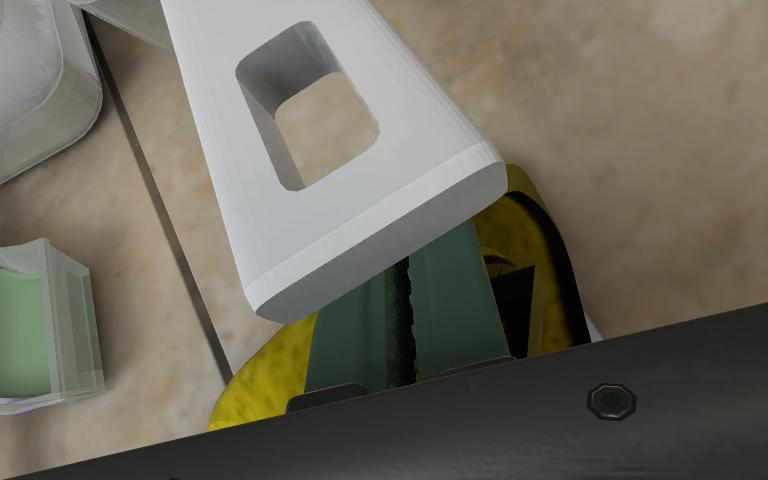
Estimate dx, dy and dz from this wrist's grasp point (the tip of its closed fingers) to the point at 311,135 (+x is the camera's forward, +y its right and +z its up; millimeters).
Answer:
(33, -29, 25)

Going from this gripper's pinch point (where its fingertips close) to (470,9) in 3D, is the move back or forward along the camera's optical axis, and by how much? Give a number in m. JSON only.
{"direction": "forward", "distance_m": 0.032}

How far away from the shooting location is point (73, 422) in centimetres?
17.8

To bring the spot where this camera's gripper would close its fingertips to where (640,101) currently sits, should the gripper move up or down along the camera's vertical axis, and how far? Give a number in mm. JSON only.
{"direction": "up", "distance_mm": 30}

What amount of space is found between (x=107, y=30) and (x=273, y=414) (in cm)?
17.4

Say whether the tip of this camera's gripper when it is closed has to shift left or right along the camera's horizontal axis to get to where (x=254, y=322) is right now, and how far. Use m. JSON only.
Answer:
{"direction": "left", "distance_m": 0.045}

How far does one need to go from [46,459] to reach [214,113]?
17.1cm

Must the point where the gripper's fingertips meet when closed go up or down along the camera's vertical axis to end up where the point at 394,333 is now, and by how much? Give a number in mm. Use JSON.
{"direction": "down", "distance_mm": 27}

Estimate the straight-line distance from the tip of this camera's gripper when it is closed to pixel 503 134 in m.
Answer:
0.041

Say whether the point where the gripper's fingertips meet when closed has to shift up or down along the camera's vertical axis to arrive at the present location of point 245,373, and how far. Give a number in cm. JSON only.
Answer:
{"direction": "down", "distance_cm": 4.3}

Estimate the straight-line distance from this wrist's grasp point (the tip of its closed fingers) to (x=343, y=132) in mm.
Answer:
44

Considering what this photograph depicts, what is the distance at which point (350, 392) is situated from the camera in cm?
8.2

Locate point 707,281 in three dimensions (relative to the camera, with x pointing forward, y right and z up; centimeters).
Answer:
(14.3, 8.2, -1.1)

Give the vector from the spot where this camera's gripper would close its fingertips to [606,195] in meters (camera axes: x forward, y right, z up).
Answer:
(0.003, 0.056, 0.003)

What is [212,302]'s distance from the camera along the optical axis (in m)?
0.177

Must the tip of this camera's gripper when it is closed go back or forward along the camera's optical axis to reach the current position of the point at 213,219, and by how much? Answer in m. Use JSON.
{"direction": "forward", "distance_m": 0.034}

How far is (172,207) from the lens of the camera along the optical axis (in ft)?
0.629

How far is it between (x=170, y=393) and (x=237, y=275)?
4.1 cm

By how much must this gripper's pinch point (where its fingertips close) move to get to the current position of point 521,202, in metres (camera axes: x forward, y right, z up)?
(0.000, 0.032, 0.001)

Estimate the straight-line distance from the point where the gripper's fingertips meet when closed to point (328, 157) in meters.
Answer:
0.041
